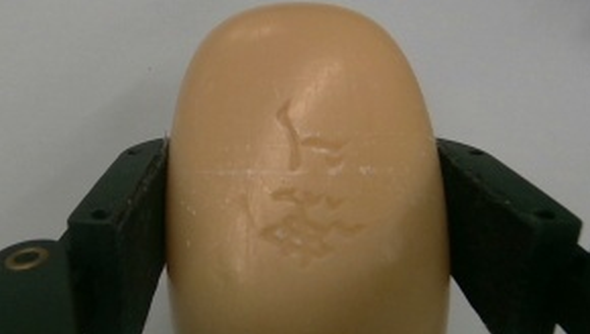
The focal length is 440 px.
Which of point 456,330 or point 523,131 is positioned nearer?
point 456,330

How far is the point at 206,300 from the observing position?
0.074m

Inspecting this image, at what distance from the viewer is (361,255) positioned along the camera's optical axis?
76 millimetres

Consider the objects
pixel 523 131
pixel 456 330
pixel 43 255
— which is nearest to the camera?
pixel 43 255

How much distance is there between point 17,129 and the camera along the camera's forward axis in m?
0.156

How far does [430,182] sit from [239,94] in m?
0.039

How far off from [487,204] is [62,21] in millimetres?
176

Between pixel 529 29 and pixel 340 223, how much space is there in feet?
0.537

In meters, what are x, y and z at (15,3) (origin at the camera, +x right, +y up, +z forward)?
(-0.121, 0.071, 0.176)

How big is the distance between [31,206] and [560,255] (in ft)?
0.496

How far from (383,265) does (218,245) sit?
2.8 cm

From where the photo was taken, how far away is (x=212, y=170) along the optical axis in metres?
0.078

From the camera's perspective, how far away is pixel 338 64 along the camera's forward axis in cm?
8.4

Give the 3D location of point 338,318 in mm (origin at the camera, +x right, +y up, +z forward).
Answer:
(7, -25, 74)

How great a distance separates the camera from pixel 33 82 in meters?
0.163

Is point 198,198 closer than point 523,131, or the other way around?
point 198,198

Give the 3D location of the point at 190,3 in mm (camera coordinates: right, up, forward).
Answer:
(-45, 71, 184)

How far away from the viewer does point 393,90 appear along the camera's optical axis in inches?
3.39

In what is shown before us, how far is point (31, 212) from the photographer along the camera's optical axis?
14.5 centimetres

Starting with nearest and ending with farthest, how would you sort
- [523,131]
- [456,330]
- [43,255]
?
[43,255] → [456,330] → [523,131]

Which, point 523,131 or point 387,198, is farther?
point 523,131

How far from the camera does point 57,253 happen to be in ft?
0.209
